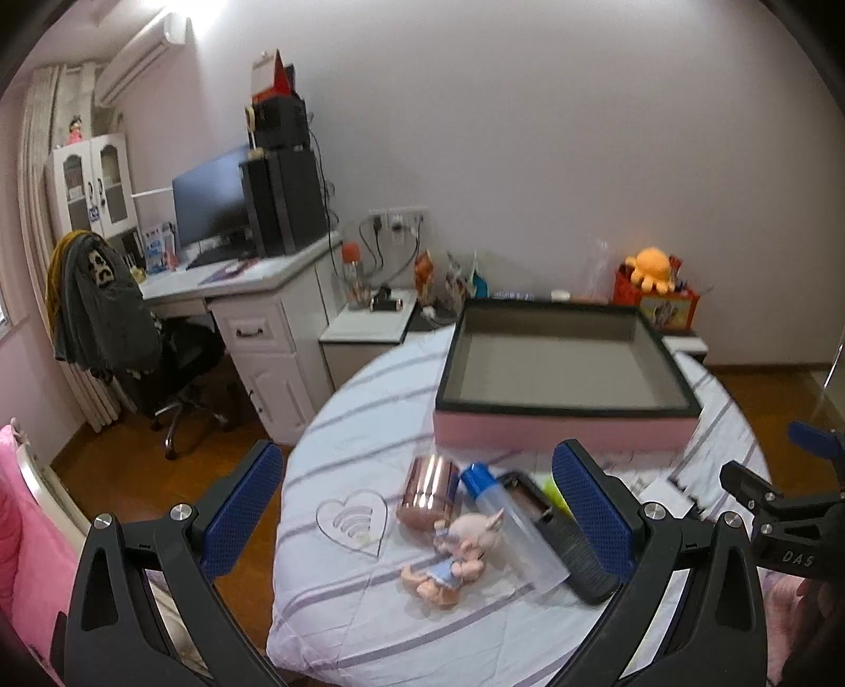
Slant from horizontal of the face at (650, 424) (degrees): 85 degrees
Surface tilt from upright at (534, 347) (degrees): 89 degrees
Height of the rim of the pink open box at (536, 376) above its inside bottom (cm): 5 centimeters
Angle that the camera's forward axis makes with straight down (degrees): 58 degrees
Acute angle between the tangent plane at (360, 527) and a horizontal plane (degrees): 0 degrees
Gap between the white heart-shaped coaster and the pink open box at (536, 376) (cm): 8 centimeters
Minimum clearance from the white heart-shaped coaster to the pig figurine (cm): 4 centimeters
